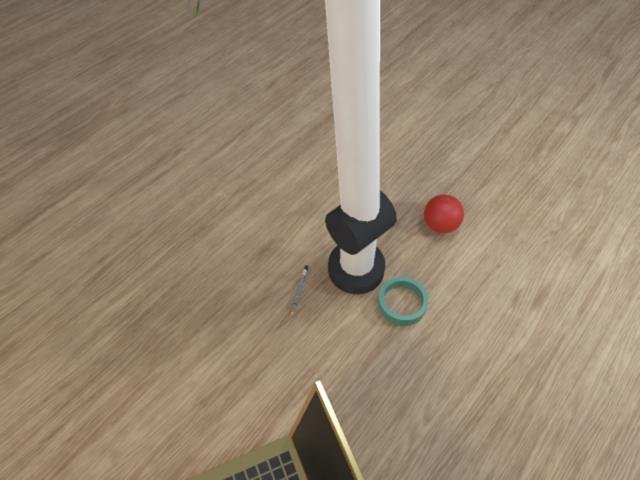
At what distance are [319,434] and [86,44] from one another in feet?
4.371

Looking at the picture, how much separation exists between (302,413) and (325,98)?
0.863 meters

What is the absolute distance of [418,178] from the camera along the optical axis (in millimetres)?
1209

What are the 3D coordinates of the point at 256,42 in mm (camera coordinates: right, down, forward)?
(-184, -573, 1524)

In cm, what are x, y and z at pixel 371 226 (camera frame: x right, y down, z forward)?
(8.7, -2.3, 88.9)

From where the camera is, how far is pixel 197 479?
0.823 metres

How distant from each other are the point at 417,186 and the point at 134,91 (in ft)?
2.597

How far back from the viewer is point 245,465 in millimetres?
835

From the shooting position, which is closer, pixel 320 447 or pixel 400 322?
pixel 320 447

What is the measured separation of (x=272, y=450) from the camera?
2.782ft

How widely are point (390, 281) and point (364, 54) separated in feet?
1.596

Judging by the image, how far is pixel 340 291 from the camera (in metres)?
1.035

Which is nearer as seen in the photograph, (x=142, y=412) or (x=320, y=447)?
(x=320, y=447)

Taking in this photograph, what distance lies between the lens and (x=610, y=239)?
110.5 centimetres

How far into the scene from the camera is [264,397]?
0.911 metres

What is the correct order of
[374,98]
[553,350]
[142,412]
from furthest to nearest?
[553,350]
[142,412]
[374,98]

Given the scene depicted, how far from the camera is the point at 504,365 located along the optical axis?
94.3 centimetres

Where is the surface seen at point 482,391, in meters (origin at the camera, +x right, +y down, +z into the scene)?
(0.283, 0.264, 0.915)

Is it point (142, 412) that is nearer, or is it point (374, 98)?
point (374, 98)

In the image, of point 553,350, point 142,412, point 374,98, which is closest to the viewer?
point 374,98

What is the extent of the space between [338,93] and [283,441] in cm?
55.2

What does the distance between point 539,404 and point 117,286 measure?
2.670ft

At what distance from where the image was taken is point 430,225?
108.6 centimetres
